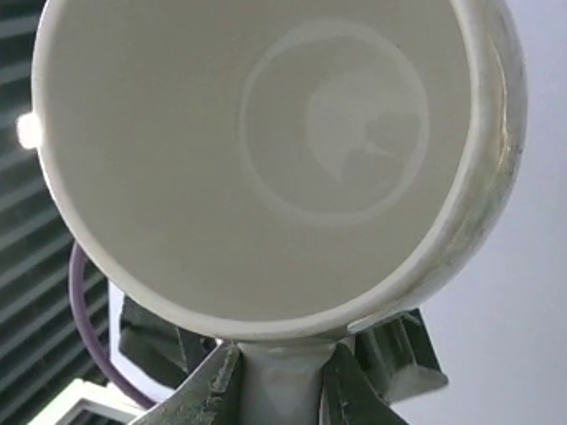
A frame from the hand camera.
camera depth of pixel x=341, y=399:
10 centimetres
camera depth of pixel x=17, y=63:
256 centimetres
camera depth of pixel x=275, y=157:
15 centimetres
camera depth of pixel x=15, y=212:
277 centimetres
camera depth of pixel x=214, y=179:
15 centimetres
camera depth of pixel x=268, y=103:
15 centimetres
